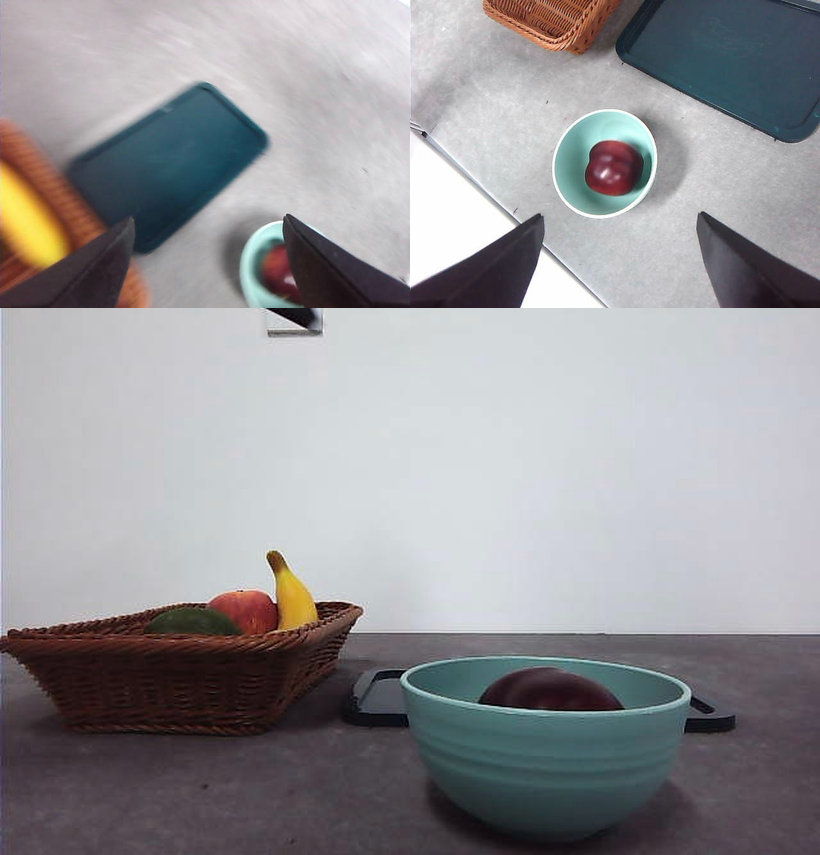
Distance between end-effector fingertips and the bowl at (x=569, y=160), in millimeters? 236
